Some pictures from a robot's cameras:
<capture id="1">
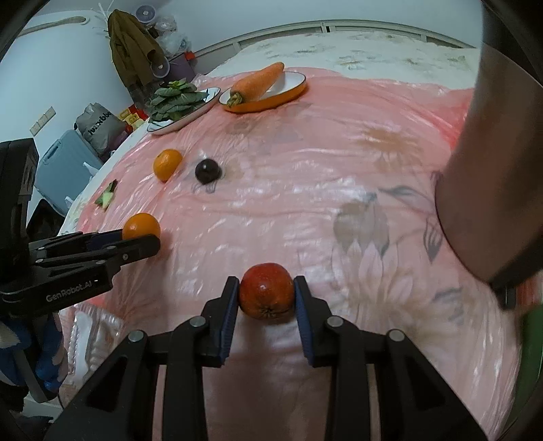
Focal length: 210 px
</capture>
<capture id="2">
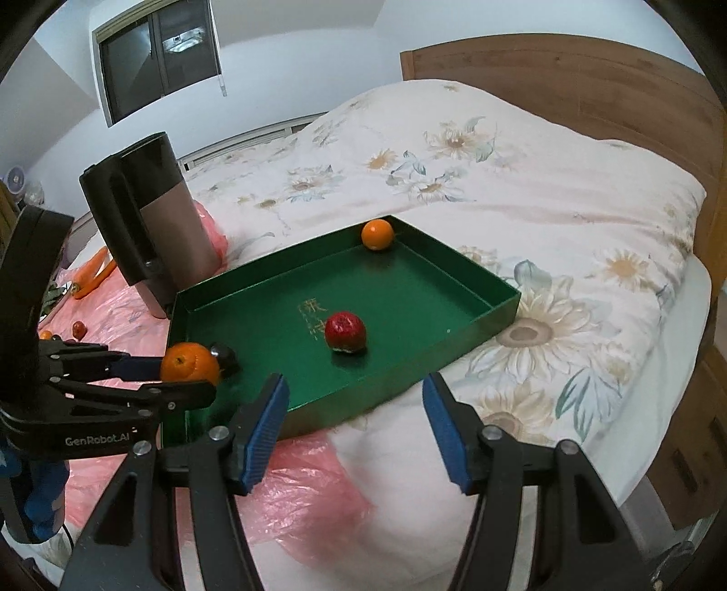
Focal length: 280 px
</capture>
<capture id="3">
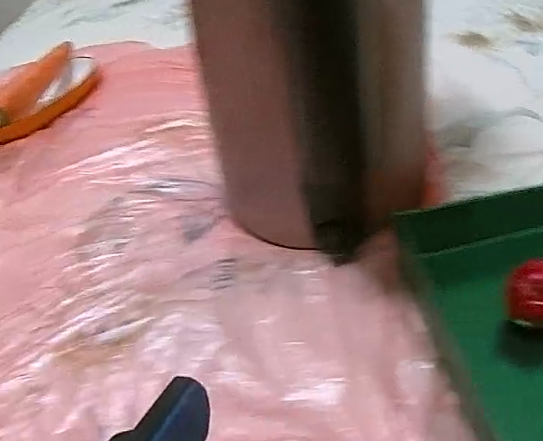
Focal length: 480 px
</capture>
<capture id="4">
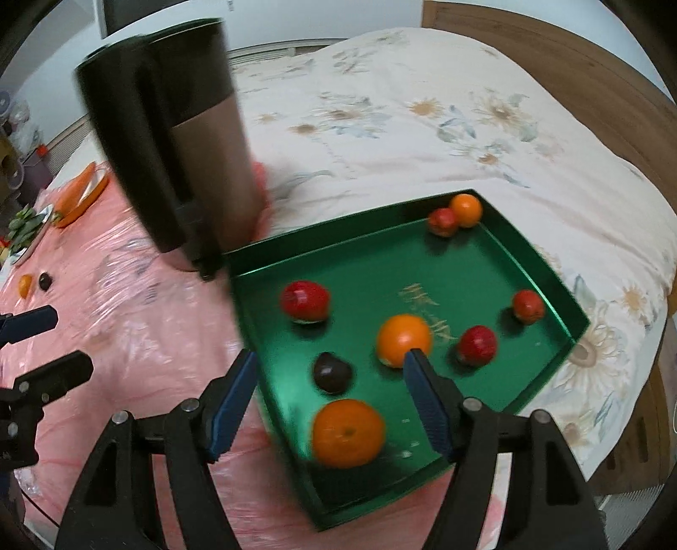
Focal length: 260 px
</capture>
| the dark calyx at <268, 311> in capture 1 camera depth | 10.2 cm. |
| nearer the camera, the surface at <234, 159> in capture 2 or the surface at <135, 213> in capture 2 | The surface at <135, 213> in capture 2. |
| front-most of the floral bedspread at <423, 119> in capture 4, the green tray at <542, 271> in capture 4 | The green tray. |
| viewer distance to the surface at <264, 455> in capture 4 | 13.9 cm. |
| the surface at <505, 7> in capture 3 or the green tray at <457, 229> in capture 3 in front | The green tray at <457, 229> in capture 3. |
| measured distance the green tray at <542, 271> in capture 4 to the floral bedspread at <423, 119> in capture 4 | 39.5 cm. |
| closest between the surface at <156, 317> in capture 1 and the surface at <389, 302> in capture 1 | The surface at <389, 302> in capture 1. |
